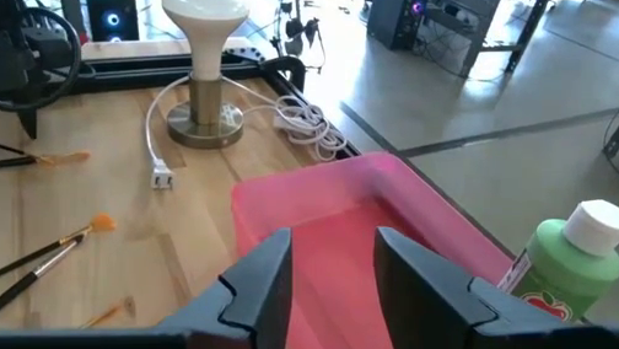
Looking at the green bottle seen at (564, 263) and pixel (57, 95), the one further back is pixel (57, 95).
The pink tray seen at (337, 200) is at a depth of 430 mm.
The vector from the pink tray seen at (337, 200) to the green bottle seen at (564, 263) has a length of 231 mm.
Seen from the camera, pixel (447, 22) lies at a depth of 3324 mm.
The distance of pixel (537, 125) from pixel (145, 254) is about 2901 mm.
Between pixel (57, 95) and pixel (447, 22), the distance is 3435 mm.
